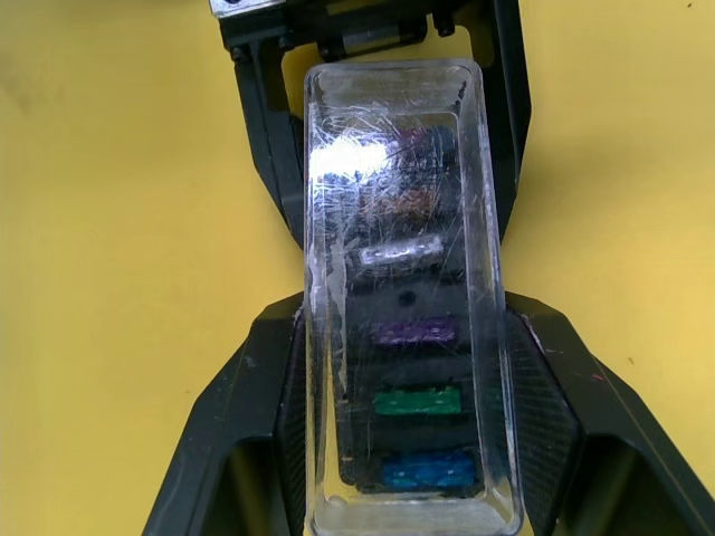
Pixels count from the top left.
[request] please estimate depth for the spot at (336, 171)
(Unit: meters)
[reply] 0.094 m from the camera.
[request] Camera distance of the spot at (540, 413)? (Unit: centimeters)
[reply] Around 6.9 cm.
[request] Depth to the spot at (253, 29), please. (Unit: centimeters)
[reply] The spot at (253, 29) sits about 11.3 cm away.
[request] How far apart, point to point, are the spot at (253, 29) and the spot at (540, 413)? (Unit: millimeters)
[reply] The distance is about 112 mm.
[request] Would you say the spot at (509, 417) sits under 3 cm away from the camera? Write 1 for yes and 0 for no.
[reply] 0
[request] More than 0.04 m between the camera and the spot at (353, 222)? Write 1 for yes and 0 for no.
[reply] 1
